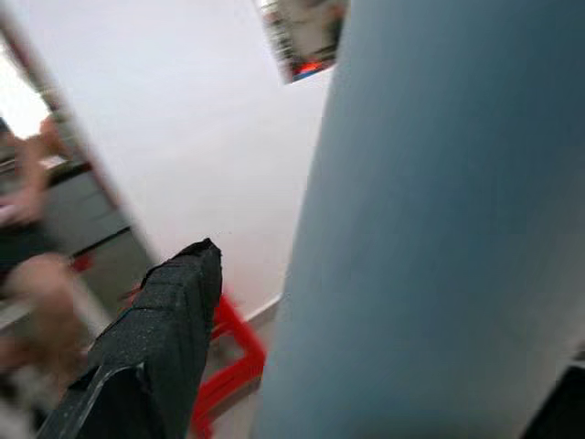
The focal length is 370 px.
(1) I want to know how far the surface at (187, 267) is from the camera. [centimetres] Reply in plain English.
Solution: Seen from the camera, the surface at (187, 267) lies at a depth of 8.4cm.
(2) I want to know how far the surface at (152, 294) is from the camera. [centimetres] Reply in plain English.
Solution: Seen from the camera, the surface at (152, 294) lies at a depth of 7.4cm.
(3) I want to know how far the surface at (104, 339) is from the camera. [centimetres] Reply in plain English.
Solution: Seen from the camera, the surface at (104, 339) lies at a depth of 6.6cm.
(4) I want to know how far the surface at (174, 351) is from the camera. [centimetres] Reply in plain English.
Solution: Seen from the camera, the surface at (174, 351) lies at a depth of 6.9cm.
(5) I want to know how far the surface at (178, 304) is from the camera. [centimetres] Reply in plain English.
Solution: Seen from the camera, the surface at (178, 304) lies at a depth of 7.1cm.
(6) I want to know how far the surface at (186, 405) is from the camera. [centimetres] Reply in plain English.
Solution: Seen from the camera, the surface at (186, 405) lies at a depth of 7.3cm.
